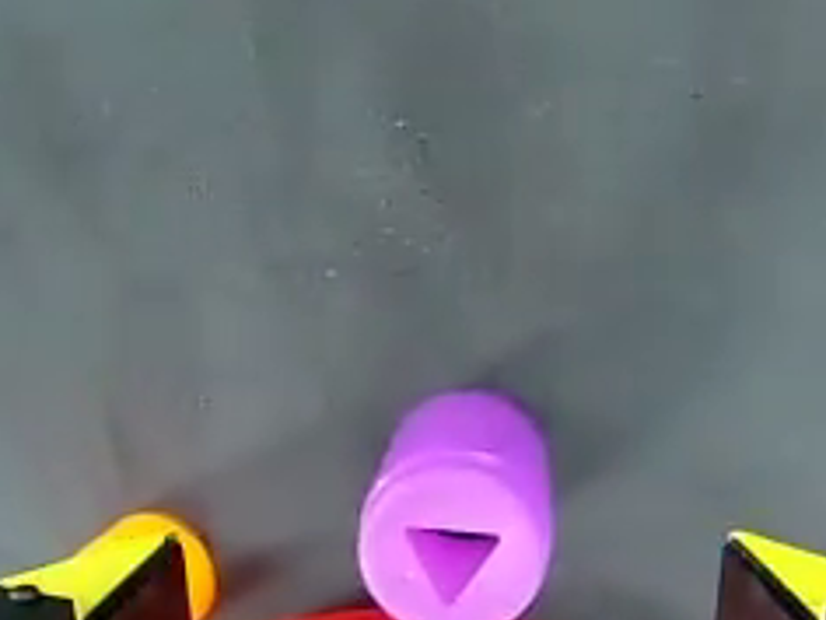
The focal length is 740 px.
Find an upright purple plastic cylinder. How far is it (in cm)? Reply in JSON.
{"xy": [456, 509], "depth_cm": 10.8}
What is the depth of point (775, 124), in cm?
15.4
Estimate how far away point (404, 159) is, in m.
0.16
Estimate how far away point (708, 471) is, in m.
0.16
